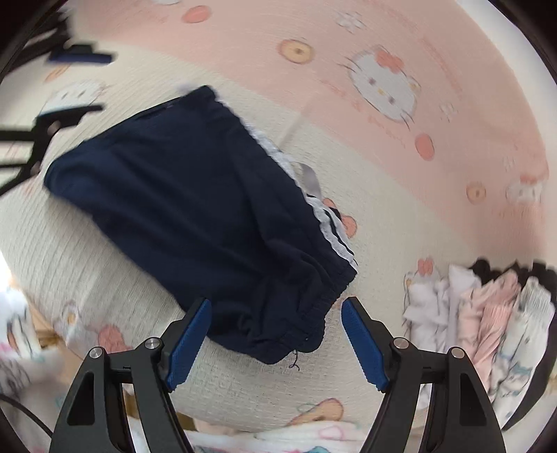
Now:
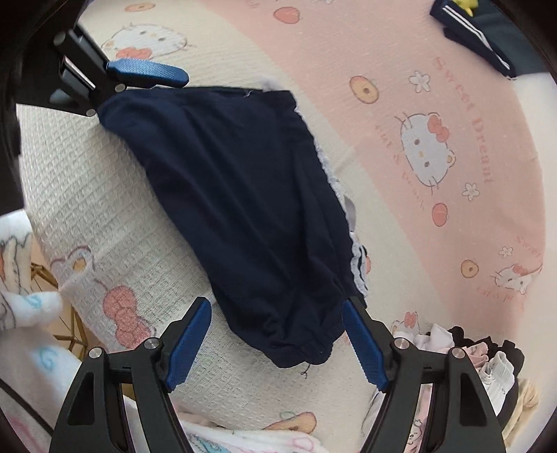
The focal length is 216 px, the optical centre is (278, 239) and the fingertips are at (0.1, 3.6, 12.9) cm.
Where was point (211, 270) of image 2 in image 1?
[174, 287]
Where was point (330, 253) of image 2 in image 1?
[290, 229]
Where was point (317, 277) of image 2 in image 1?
[283, 259]
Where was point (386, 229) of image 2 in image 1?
[364, 179]
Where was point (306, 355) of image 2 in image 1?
[289, 347]
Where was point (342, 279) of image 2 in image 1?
[315, 252]
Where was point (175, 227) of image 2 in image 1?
[131, 259]
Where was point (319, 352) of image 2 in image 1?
[303, 340]
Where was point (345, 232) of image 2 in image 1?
[301, 201]
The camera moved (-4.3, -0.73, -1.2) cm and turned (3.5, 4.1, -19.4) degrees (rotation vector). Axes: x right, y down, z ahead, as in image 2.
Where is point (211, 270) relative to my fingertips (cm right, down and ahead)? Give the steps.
In image 1: (174, 287)
Lens distortion: too large to triangulate
Depth by eye ≈ 13.6 cm
Right of the camera ≈ -4.3 cm
Down from the camera ≈ 2.1 cm
From the fingertips = (right, down, depth) - fingertips = (-4.3, 2.1, 13.6) - (0.1, 3.6, 12.9) = (-4.4, -1.5, 0.7) cm
Is that point where the fingertips would close? maybe
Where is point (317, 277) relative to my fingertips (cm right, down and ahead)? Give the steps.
In image 1: (283, 259)
Lens distortion: small
Without the rotation = (283, 259) rotated by (-3.5, -4.1, 19.4) degrees = (259, 270)
Disparity in x = 259 - 317 = -58 px
Pixels from centre = 259 - 278 = -19 px
Depth = (focal length * move right - pixels from centre * move ahead) / disparity = (216 * (-4.3) - (-19) * (-1.2)) / (-58) = (-928.8 - 22.8) / (-58) = -951.6 / (-58) = 16.4 cm
Right of the camera = (x - centre x) * depth / focal length = (317 - 278) * 16.4 / 216 = 3.0 cm
Down from the camera = (y - centre y) * depth / focal length = (277 - 239) * 16.4 / 216 = 2.9 cm
From the fingertips = (right, down, depth) - fingertips = (3.0, 2.9, 16.4) - (0.1, 3.6, 12.9) = (2.9, -0.7, 3.5) cm
Is that point where the fingertips would close? no
